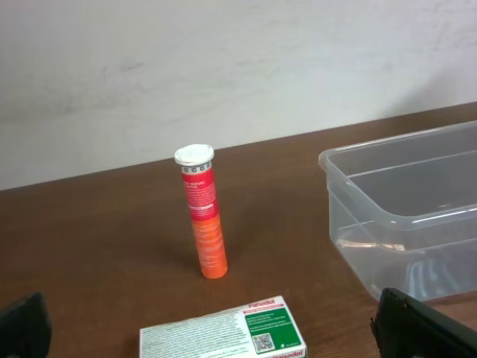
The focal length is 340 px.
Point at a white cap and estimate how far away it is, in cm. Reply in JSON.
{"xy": [195, 154], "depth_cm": 28.6}
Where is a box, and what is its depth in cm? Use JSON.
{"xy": [437, 193], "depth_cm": 38.2}
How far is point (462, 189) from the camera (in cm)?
38.5
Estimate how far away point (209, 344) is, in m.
0.249
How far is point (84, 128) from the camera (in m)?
0.594
